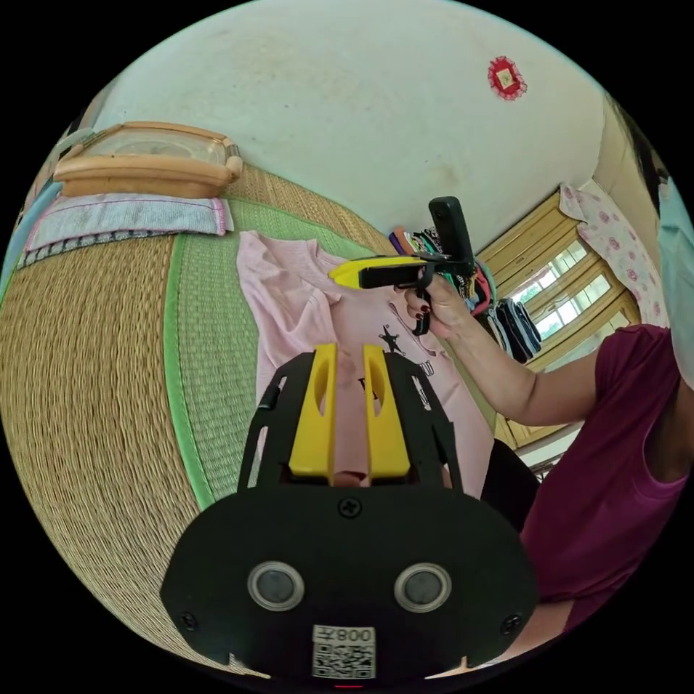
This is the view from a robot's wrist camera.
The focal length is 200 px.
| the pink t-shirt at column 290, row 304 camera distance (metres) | 0.320 |
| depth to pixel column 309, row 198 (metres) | 0.691 |
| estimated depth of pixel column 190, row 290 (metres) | 0.220 |
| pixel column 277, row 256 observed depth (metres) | 0.373 |
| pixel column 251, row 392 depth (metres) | 0.218 |
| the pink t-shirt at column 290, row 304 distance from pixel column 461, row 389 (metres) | 0.638 |
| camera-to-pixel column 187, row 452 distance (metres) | 0.139 |
